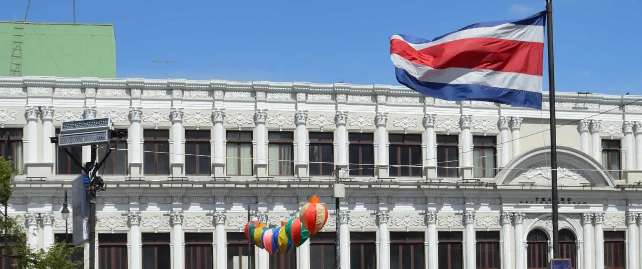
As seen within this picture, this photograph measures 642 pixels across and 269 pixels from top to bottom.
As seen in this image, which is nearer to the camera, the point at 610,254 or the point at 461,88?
the point at 461,88

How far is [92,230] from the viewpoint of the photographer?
3076 centimetres

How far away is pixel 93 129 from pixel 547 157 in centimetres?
2911

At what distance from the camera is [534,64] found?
2861cm

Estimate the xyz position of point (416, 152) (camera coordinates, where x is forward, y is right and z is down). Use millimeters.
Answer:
(54700, 4591, 876)

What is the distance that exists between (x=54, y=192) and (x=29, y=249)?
30.3 ft

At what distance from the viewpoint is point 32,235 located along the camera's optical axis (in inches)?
1945

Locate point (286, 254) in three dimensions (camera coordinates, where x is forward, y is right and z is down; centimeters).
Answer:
(5213, -157, 551)

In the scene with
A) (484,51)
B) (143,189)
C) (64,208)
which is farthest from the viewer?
(143,189)

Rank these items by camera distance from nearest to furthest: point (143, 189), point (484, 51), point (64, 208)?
point (484, 51)
point (64, 208)
point (143, 189)

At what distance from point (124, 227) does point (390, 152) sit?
13.1 m

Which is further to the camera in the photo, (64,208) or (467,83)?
(64,208)

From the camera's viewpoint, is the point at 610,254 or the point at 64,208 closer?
the point at 64,208

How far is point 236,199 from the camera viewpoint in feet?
169

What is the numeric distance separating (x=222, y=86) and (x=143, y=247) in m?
8.07

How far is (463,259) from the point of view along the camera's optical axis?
54.4 metres

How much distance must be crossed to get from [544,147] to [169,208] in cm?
1821

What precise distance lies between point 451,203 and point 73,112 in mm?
18071

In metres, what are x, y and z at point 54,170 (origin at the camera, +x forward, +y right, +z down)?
(50.32, -11.83, 1.62)

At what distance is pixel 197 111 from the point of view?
170 ft

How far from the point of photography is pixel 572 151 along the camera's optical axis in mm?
55179

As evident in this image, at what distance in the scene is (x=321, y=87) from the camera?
5282 cm

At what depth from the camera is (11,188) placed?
148 feet
